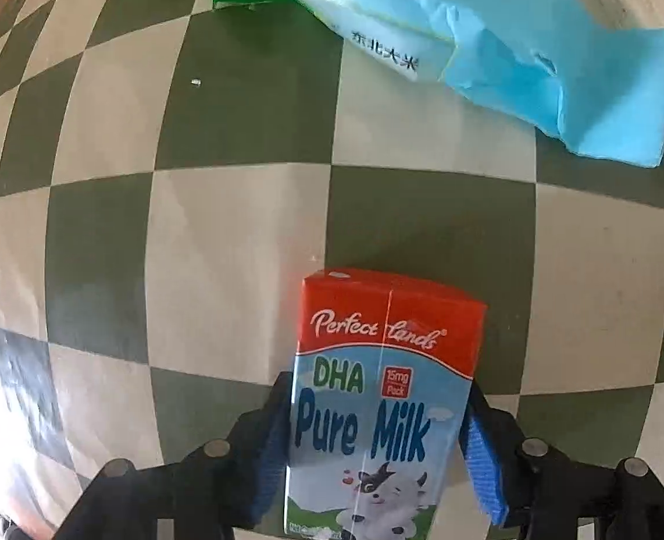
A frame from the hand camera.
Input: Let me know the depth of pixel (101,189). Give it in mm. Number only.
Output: 165
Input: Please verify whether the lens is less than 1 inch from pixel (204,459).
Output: no
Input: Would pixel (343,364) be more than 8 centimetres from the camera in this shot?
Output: yes
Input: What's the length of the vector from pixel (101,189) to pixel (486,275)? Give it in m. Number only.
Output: 0.203
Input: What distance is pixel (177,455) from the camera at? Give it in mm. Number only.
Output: 162
